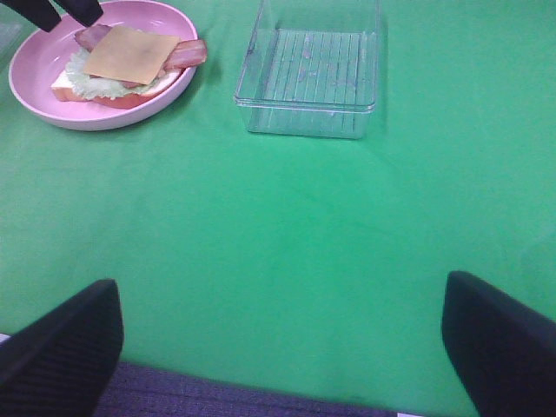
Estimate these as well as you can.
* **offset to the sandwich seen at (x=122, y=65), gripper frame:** left 0.148 m / up 0.035 m / forward 0.356 m
